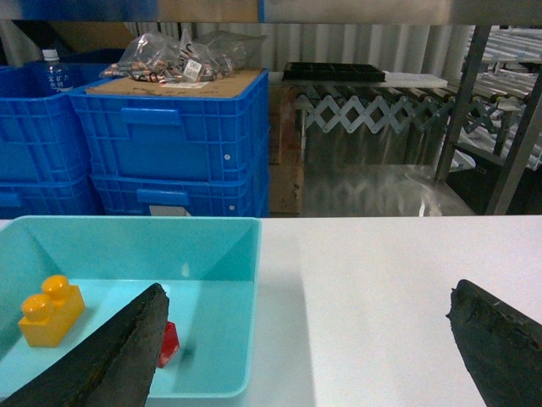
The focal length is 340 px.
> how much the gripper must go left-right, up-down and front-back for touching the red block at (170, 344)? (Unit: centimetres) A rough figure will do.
left: 12 / down: 23 / forward: 16
